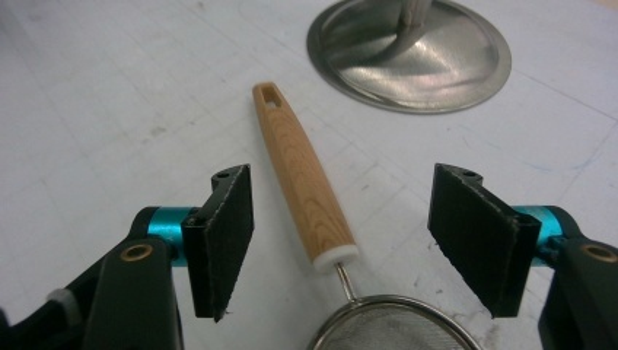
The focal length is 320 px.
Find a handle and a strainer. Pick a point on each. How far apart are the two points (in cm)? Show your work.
Handle: pixel (321, 222), depth ~ 13.7 cm
Strainer: pixel (381, 321), depth ~ 12.9 cm
Gap across the image ~ 4.6 cm
Depth gap = 13.7 - 12.9 = 0.8 cm
Distance = sqrt(gap across the image**2 + depth gap**2) = sqrt(4.6**2 + 0.8**2) = 4.7 cm
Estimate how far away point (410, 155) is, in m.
0.178
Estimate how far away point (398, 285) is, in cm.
13.8
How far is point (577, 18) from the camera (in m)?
0.251
